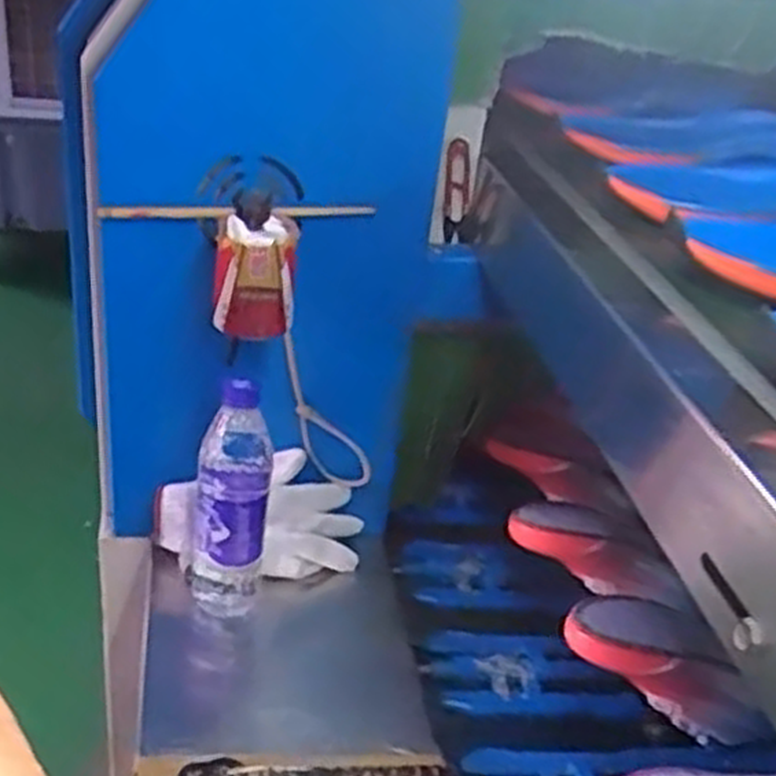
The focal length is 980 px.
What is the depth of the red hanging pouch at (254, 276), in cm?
80.0
